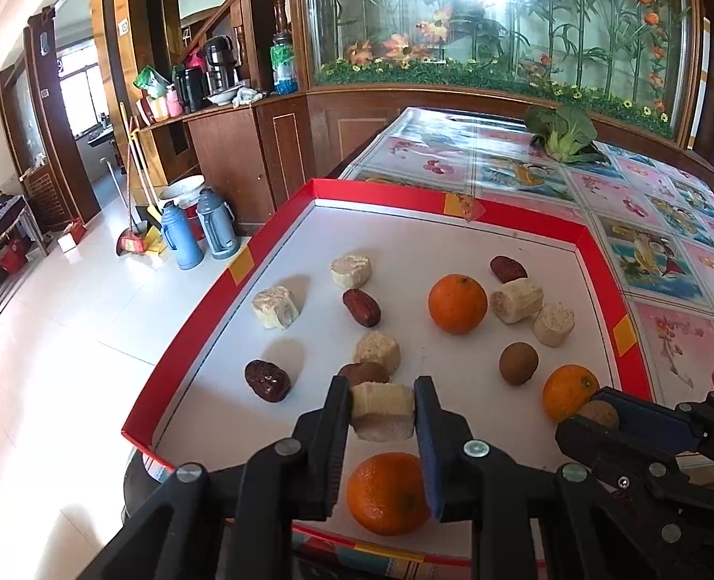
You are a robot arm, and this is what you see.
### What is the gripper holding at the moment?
It is holding a pale, cream-colored chunk between its two black fingers.

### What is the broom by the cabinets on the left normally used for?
It is normally used for sweeping the floor.

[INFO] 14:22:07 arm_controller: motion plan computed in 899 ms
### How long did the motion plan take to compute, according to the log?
The motion plan took 899 ms to compute.

### distance from the brown round fruit at (518, 362) to the pale fruit chunk at (383, 416)? In cm, please. Tell me briefly.
About 9 centimetres.

### Tell me if the brown round fruit at (518, 362) is beyond 10 centimetres from the camera. (Y/N)
Y.

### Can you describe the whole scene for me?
A two-fingered gripper is working over a white tray with a red rim that holds orange fruits, dark wrinkled fruits, round brown items and pale chunks. Beside the tray is a table with a colorful patterned cover and a leafy green vegetable on it. In the background there are wooden cabinets, a pale tiled floor and some cleaning tools.

